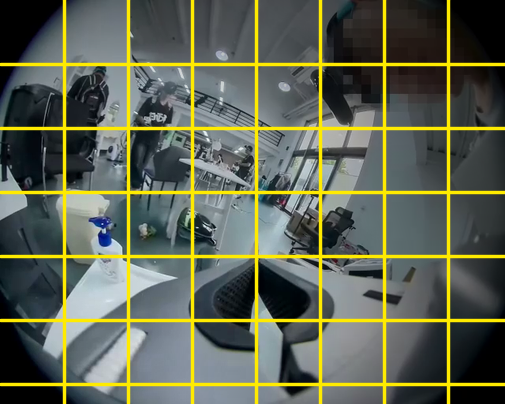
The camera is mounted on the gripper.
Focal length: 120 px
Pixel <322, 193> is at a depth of 3.21 m.
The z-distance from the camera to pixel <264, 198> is 4.90 m.
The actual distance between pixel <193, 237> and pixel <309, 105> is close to 5.89 m.
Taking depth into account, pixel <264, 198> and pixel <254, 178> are 1.82 m apart.
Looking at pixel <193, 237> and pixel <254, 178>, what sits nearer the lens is pixel <193, 237>.
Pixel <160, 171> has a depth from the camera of 1.01 m.
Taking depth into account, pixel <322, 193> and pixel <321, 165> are 1.03 m apart.
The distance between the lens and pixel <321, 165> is 3.57 m.
